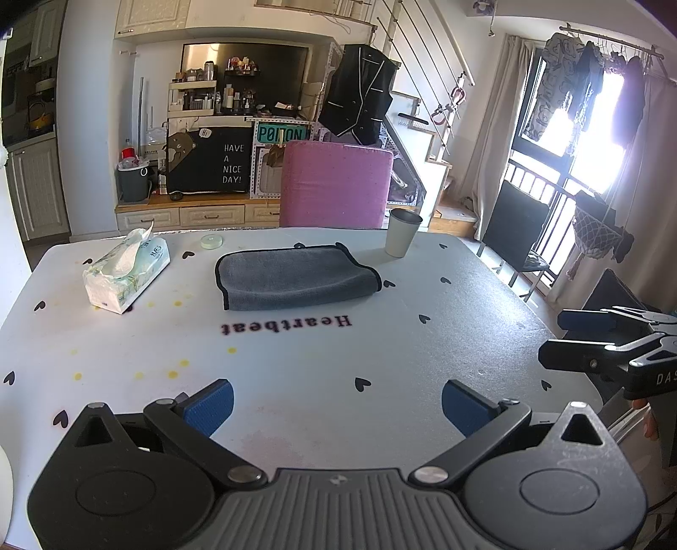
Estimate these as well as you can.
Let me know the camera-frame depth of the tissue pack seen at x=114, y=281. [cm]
42.0 cm
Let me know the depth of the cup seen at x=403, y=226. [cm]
69.4 cm
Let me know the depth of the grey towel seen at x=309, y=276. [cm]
61.1 cm
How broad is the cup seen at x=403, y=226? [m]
0.064 m
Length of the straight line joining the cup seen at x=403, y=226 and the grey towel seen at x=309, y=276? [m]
0.254 m
